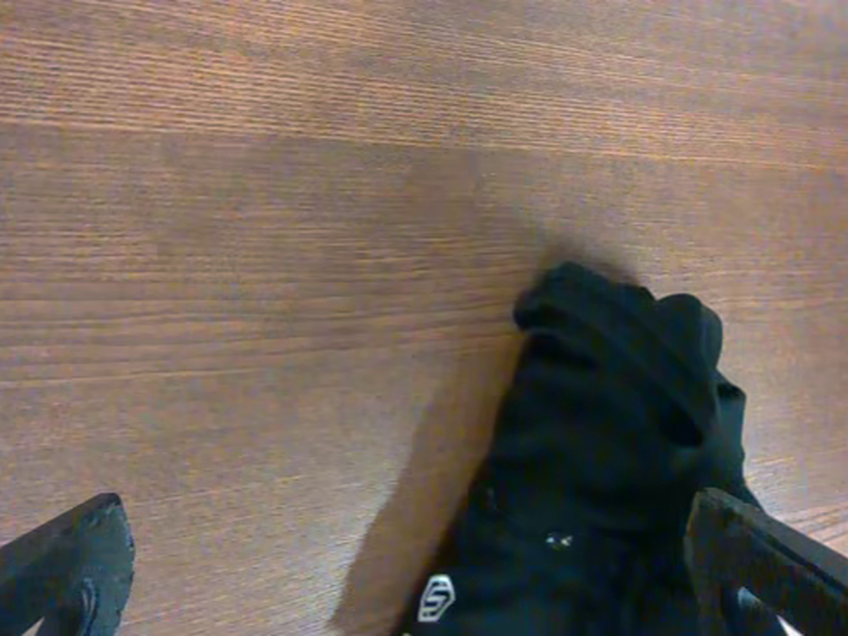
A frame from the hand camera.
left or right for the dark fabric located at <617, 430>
right
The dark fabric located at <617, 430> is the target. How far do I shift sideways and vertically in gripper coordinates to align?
right 10.5 cm and down 10.8 cm
